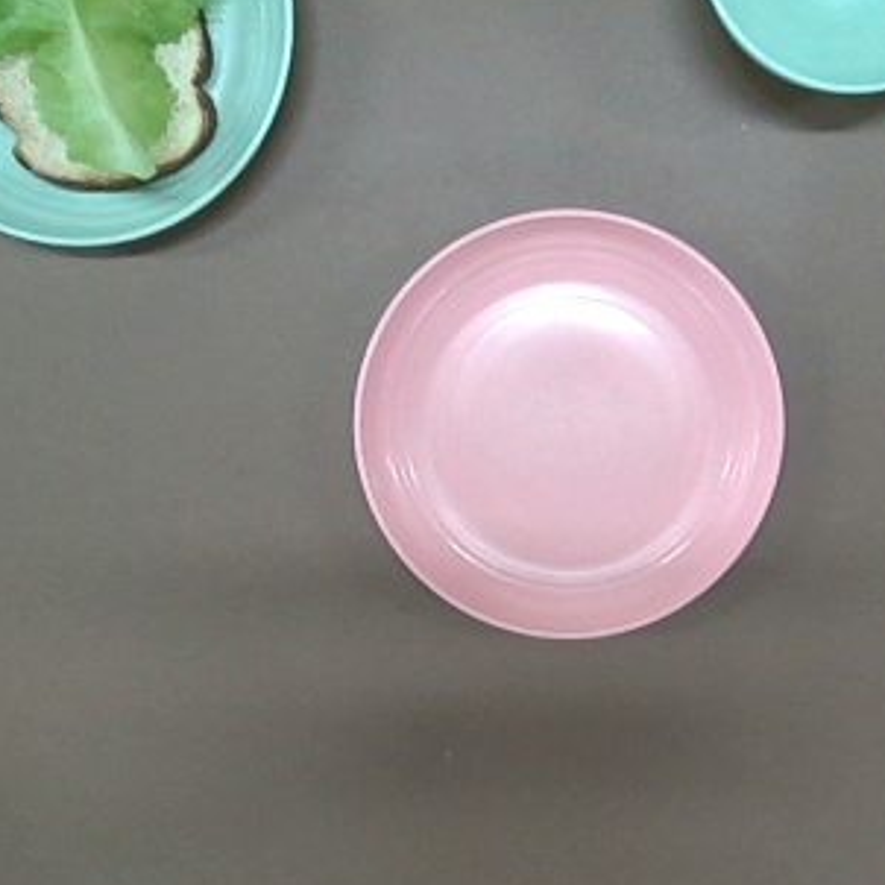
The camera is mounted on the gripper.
the pink plate at (569, 388)_width - 19.5 centimetres
the pink plate at (569, 388) distance from lens - 53.4 centimetres
